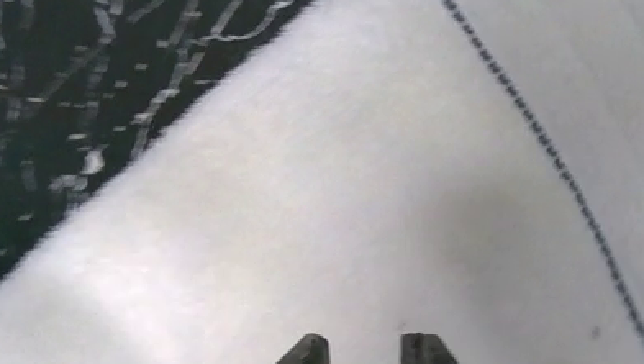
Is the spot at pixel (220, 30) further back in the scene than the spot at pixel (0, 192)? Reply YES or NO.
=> NO
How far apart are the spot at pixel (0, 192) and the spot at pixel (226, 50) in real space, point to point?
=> 114mm
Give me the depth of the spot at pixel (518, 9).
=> 176mm
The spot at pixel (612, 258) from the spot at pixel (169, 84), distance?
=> 149mm
